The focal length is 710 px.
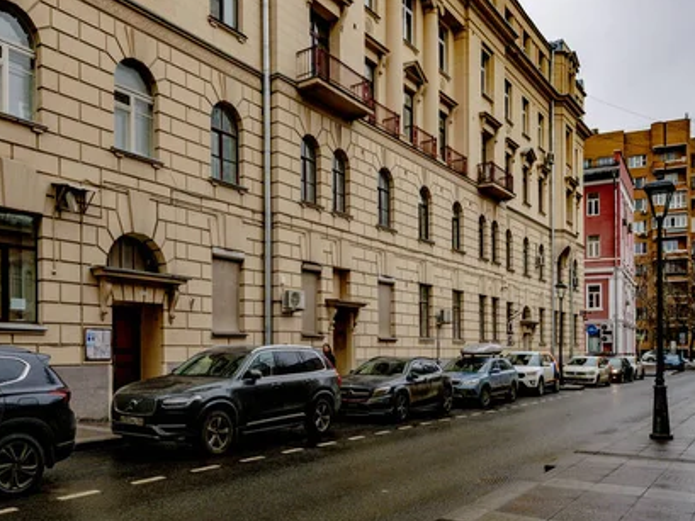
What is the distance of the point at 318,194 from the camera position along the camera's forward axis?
877 inches

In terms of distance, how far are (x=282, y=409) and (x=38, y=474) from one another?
499 cm

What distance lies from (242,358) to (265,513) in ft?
17.3

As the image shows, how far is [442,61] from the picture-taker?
108 ft

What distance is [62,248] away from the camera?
47.0 ft

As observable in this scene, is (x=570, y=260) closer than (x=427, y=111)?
No

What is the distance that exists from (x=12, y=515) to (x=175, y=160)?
437 inches

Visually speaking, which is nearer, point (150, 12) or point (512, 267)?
point (150, 12)

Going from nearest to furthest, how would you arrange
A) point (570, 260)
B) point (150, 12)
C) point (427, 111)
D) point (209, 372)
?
point (209, 372)
point (150, 12)
point (427, 111)
point (570, 260)

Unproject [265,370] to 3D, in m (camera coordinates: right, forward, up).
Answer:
(-1.47, 12.78, -1.99)

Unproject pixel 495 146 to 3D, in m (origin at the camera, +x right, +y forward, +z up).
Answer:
(7.69, 36.74, 5.93)

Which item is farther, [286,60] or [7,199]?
[286,60]

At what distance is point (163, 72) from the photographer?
56.3 ft

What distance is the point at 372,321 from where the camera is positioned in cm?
2504

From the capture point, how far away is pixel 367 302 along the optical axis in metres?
24.4

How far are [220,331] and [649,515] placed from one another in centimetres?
1268

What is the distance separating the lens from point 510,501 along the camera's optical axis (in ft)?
25.5

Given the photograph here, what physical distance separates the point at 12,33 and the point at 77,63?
1.37 metres

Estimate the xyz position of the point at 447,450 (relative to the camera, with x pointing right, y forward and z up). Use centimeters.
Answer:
(174, 1226, -330)

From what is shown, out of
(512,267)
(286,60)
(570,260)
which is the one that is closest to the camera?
(286,60)

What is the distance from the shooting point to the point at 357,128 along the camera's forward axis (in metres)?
24.6

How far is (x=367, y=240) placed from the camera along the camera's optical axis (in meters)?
24.8

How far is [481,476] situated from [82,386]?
8.67 m
